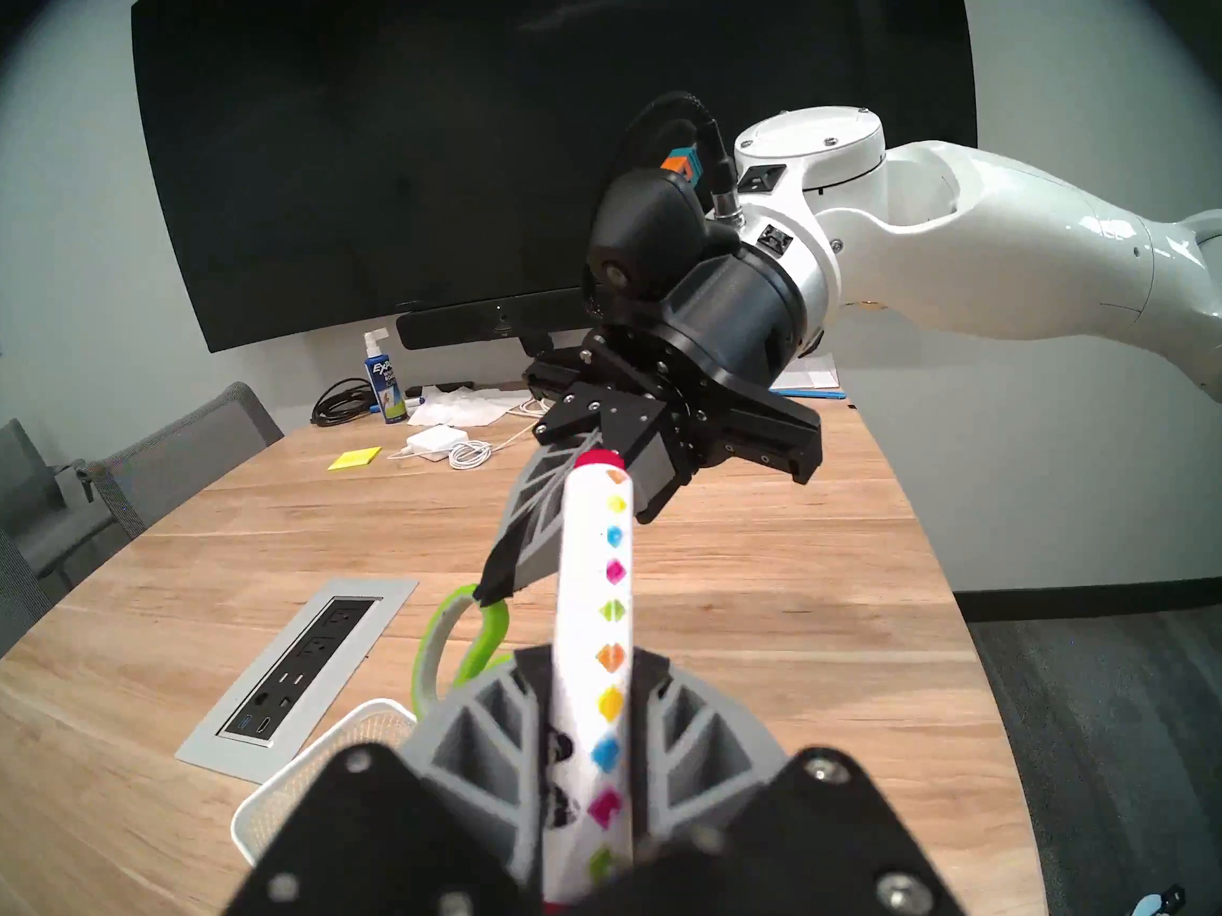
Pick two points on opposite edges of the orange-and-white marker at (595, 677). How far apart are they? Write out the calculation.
True size ≈ 1.6 cm
Endpoints: (552, 677), (630, 677)
Apparent size = 630 − 552 = 78 px
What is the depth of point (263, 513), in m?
0.77
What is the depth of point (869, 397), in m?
1.07
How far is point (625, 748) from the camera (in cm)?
9.9
